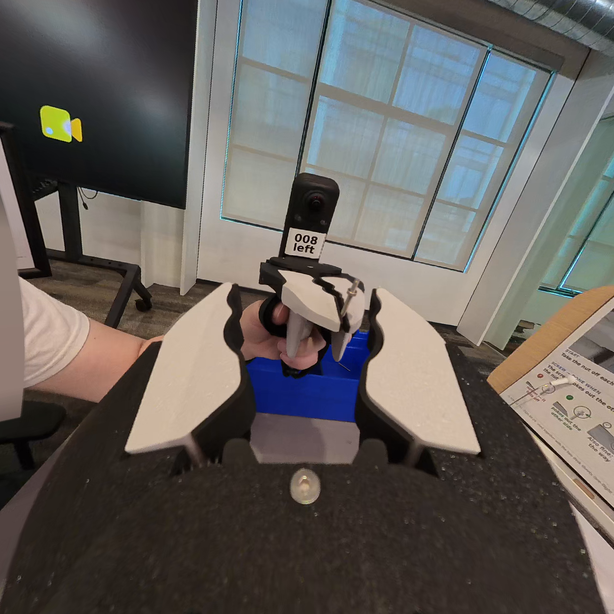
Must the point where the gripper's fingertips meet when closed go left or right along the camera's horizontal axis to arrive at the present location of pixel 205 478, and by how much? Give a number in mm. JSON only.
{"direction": "left", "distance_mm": 19}

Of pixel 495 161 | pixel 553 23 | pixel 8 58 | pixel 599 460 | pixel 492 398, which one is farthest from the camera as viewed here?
pixel 495 161

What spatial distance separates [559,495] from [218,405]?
76 mm

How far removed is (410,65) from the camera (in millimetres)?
2420

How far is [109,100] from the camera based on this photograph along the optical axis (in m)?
1.243

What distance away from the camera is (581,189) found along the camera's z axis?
8.546ft

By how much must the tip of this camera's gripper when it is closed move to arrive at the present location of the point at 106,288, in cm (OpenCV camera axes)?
(-181.3, -15.9, 218.5)

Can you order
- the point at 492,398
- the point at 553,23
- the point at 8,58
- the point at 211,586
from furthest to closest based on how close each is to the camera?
the point at 553,23 → the point at 8,58 → the point at 492,398 → the point at 211,586

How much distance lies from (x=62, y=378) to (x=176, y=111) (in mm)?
1487

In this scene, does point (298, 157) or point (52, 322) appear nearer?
point (52, 322)

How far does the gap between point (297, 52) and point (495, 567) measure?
3.246 meters

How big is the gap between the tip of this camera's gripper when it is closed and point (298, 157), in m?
2.904

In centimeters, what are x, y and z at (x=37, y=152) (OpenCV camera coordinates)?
(-134.2, -76.9, 128.4)

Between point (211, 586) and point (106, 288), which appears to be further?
point (106, 288)

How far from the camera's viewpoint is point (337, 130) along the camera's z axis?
2.566m

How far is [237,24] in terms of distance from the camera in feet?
7.069

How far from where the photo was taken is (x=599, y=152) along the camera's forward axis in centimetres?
249.6

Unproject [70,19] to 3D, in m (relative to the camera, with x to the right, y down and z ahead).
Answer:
(-1.031, -1.254, 1.122)

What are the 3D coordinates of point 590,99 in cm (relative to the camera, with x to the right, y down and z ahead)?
(258.2, -189.1, 234.8)

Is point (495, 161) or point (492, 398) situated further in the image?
point (495, 161)

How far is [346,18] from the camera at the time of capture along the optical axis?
2.250m

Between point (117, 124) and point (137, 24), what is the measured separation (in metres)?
0.425

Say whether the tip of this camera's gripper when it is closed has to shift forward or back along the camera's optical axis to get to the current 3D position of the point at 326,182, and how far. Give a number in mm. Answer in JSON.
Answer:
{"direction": "forward", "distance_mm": 98}

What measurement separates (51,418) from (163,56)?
157.7 cm

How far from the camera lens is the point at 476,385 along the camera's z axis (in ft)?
0.243

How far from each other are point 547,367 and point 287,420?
0.397m

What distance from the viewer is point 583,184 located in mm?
2597
